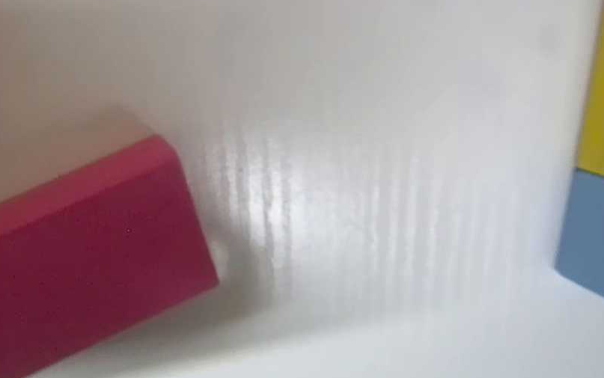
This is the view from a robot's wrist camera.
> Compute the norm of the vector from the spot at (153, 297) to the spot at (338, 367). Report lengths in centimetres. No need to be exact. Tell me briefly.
Approximately 6 centimeters.
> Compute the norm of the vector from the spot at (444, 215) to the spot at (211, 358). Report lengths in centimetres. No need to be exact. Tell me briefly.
Approximately 7 centimeters.
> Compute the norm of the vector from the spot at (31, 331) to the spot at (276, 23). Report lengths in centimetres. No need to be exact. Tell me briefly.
Approximately 7 centimeters.
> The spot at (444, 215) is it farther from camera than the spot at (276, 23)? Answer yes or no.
yes
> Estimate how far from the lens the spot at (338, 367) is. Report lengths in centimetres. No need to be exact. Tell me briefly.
14 centimeters or so.
